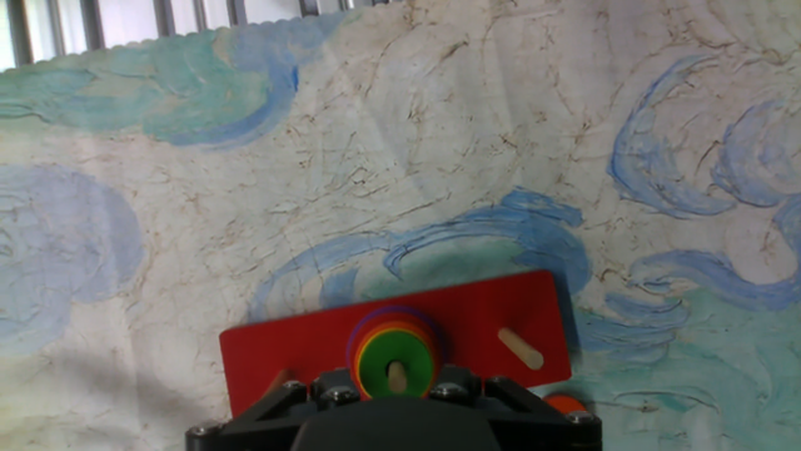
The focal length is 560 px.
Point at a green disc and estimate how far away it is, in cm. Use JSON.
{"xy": [396, 345], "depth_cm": 26.8}
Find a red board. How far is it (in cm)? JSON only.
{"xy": [298, 343], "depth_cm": 30.0}
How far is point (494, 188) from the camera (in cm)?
31.3
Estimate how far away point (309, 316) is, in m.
0.301
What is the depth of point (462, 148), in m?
0.313
